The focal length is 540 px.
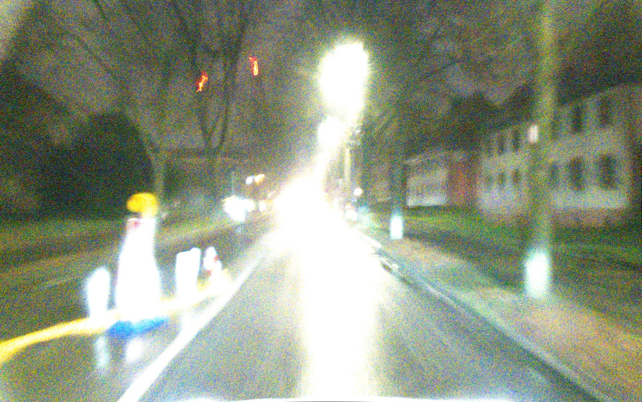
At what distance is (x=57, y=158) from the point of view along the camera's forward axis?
3311 centimetres

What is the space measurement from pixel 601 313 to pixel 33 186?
30.1m

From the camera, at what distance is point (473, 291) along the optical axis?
8.19 meters

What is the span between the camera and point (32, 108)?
26.2 meters

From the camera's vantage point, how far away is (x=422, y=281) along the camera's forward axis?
10043 millimetres

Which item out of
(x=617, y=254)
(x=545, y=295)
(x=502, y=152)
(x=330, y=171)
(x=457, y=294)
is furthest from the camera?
(x=330, y=171)

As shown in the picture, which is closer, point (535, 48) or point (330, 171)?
point (535, 48)

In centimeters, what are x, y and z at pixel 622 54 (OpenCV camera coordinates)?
(382, -176, 696)

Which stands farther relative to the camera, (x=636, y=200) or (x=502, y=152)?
(x=502, y=152)

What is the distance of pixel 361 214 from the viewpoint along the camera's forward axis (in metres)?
28.7

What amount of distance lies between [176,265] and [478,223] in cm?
2073

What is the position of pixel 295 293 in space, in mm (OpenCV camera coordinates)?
(-483, 1424, 8427)

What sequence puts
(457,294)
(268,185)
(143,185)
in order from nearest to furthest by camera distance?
(457,294), (143,185), (268,185)

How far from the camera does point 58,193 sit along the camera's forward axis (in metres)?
31.3

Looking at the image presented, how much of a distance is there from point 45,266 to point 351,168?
1197 inches

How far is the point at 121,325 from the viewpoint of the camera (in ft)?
20.7

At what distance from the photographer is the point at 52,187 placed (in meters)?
32.0

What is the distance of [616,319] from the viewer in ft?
19.4

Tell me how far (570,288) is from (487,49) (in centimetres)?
359

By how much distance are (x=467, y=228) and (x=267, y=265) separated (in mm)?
12564

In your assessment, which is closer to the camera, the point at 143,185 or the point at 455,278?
the point at 455,278

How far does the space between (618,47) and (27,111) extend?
26550mm

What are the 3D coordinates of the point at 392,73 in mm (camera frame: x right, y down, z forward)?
(2146, -3862, 17620)
